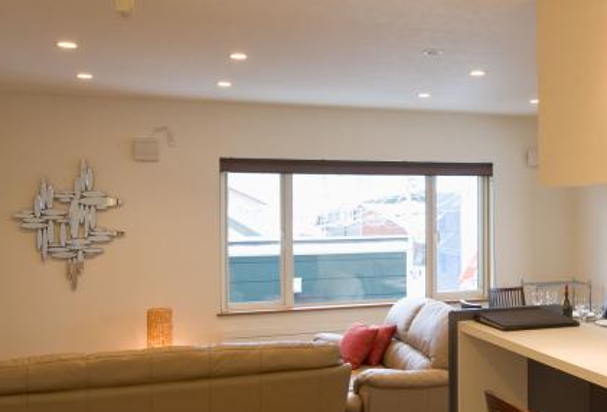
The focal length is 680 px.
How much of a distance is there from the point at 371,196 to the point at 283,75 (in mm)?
2187

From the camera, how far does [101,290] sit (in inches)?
244

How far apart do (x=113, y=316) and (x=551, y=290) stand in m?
3.92

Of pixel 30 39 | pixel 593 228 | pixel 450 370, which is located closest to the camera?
pixel 450 370

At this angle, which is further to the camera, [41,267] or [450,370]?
[41,267]

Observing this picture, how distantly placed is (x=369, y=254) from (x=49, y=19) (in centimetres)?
396

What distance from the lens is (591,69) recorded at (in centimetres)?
258

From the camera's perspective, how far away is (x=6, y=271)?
6088 mm

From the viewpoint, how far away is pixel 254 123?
21.3 ft

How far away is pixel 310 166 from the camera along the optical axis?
657cm

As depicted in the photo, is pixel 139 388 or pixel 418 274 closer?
pixel 139 388

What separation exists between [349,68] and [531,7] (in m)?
1.71

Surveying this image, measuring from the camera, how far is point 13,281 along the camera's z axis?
240 inches

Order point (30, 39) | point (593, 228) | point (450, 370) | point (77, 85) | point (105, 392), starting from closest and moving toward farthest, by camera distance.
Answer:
point (450, 370) → point (105, 392) → point (30, 39) → point (77, 85) → point (593, 228)

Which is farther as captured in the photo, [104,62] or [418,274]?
[418,274]

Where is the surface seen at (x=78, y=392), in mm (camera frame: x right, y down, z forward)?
(-990, 842, 3251)

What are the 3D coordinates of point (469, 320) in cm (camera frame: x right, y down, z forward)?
(66, 45, 260)

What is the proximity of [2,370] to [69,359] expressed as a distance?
0.27 m

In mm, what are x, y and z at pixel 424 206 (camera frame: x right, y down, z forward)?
(1277, 7, 6991)

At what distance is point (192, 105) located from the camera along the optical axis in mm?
6366

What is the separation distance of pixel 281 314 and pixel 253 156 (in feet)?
4.98

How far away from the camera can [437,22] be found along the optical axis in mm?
3494

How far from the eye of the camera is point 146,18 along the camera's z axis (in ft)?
11.9
